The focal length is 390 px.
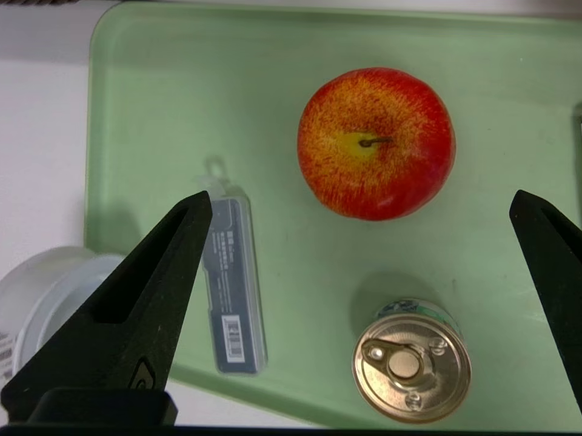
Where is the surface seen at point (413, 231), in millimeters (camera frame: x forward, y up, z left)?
(238, -8, -76)

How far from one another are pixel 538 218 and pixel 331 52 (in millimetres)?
184

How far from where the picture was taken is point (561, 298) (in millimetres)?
85

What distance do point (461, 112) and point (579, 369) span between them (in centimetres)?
17.6

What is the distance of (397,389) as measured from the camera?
21.8cm

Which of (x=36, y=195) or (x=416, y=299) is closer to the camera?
(x=416, y=299)

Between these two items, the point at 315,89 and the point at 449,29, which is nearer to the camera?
the point at 449,29

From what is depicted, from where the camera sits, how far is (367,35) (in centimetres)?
23.6

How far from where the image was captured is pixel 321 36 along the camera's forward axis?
246mm

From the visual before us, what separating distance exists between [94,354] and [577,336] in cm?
9.5

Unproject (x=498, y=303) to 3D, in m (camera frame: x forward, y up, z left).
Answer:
(0.225, -0.052, -0.124)

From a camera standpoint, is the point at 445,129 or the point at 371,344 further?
the point at 371,344

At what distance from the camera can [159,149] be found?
29.6cm

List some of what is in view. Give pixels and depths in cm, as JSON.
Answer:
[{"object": "apple", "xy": [375, 142], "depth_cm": 17.7}]

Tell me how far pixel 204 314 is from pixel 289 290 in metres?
0.072

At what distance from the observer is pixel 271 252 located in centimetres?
27.3

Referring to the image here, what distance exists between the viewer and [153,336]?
0.082 m

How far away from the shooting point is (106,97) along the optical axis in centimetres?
30.7
